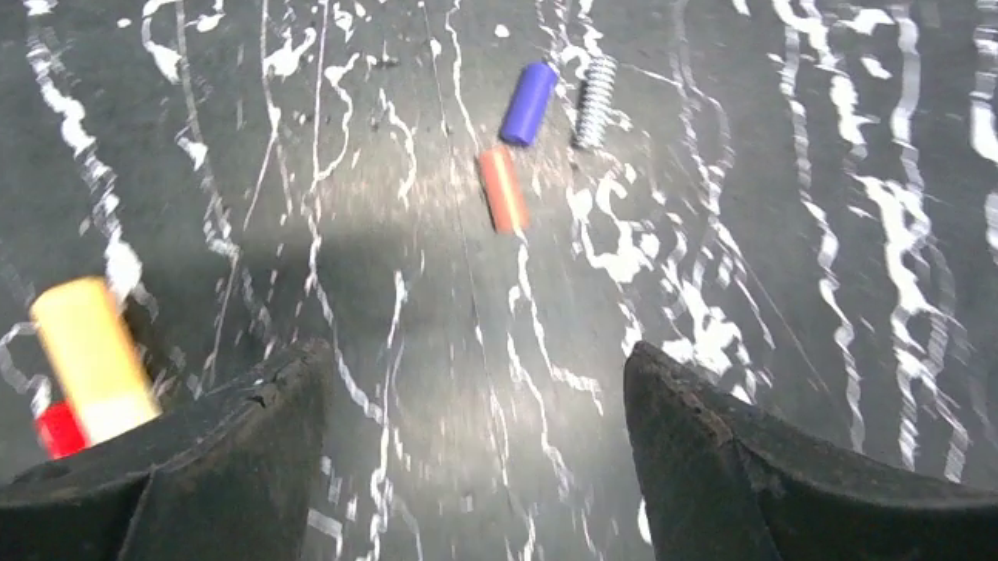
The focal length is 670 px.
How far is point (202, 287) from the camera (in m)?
0.245
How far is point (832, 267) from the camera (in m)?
0.289
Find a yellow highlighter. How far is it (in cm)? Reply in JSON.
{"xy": [82, 330], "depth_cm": 22.2}
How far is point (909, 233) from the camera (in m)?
0.295
